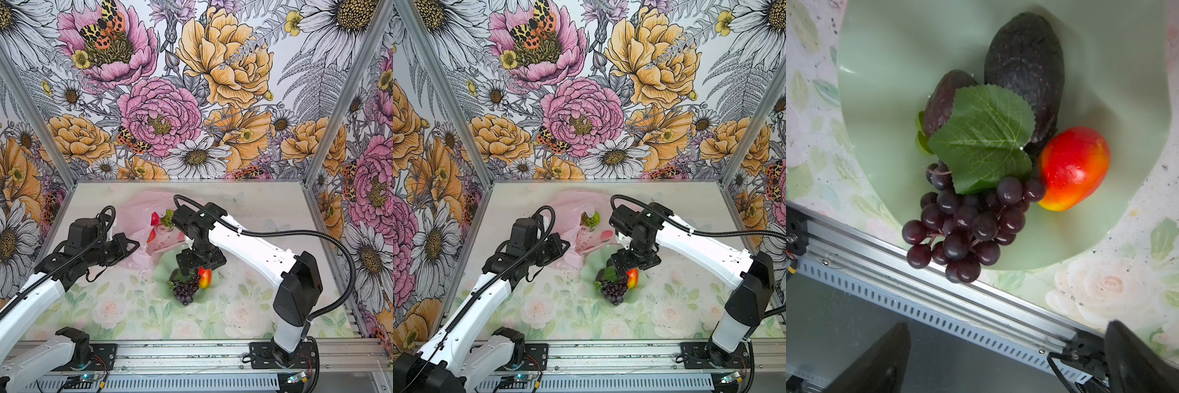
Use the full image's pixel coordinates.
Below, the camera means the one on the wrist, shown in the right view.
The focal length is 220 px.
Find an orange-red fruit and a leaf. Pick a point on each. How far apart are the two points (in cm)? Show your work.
Orange-red fruit: pixel (1073, 166), depth ≈ 14.4 cm
Leaf: pixel (985, 136), depth ≈ 15.7 cm
Difference in the image plane ≈ 6.3 cm
Depth difference = 15.7 - 14.4 = 1.3 cm
Distance = sqrt(difference in the image plane^2 + depth difference^2) = sqrt(6.3^2 + 1.3^2) = 6.4 cm
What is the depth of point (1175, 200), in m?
0.219
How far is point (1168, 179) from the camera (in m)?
0.211
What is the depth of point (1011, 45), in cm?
13.3
